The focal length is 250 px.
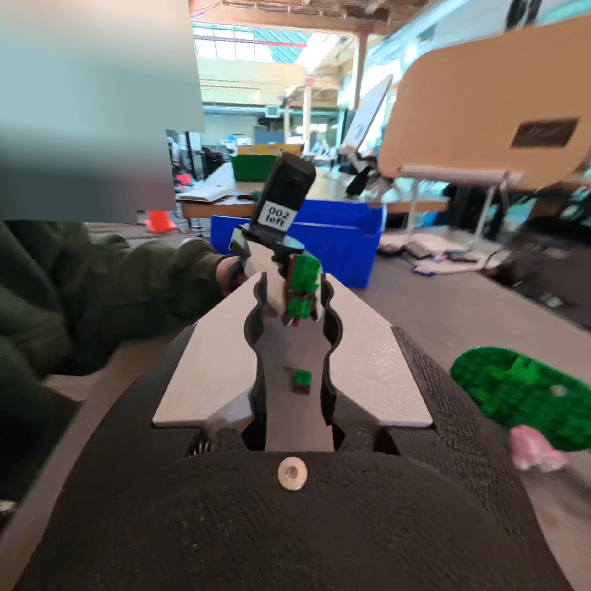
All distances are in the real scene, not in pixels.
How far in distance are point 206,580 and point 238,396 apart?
35 mm

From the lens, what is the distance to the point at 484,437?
0.059m

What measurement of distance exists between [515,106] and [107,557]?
0.650m

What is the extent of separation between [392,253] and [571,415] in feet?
1.318

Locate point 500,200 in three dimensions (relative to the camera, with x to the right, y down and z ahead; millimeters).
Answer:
(1609, -739, 1992)

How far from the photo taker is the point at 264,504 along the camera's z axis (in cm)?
4.6

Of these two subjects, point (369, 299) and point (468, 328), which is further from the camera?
point (369, 299)

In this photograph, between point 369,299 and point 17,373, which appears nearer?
point 17,373

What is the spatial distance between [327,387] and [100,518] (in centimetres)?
5.4

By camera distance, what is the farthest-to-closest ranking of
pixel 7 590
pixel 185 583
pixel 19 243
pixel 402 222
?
pixel 402 222
pixel 19 243
pixel 7 590
pixel 185 583

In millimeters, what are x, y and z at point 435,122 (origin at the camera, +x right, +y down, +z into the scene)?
(277, -340, 504)

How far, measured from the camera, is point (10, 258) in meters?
0.215

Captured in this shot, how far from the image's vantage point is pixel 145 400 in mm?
68

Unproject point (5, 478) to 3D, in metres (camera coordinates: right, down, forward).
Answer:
(-0.217, 0.137, 0.188)

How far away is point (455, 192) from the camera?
7.746ft

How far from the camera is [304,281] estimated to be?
16.7 centimetres

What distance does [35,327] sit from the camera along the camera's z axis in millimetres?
224

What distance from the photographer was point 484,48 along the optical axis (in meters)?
0.445

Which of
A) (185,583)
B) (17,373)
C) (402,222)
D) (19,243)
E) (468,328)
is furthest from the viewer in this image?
(402,222)

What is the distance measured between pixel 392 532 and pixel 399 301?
1.232 feet

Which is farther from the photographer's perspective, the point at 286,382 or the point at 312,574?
the point at 286,382

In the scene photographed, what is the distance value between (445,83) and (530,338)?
49.0 cm

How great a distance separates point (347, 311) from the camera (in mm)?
102
